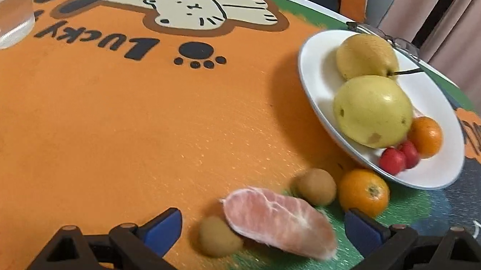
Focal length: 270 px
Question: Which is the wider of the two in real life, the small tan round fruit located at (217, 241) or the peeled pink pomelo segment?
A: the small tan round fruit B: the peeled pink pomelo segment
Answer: B: the peeled pink pomelo segment

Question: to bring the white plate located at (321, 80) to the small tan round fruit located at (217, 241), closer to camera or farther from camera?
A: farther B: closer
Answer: B: closer

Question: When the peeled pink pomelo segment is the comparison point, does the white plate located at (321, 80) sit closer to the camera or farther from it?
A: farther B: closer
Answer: A: farther

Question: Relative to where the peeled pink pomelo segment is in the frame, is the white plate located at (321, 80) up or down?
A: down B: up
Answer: B: up

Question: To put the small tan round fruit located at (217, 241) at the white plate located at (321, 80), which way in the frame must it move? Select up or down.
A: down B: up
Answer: B: up

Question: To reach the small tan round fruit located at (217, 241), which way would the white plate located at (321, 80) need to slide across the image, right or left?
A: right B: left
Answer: B: left

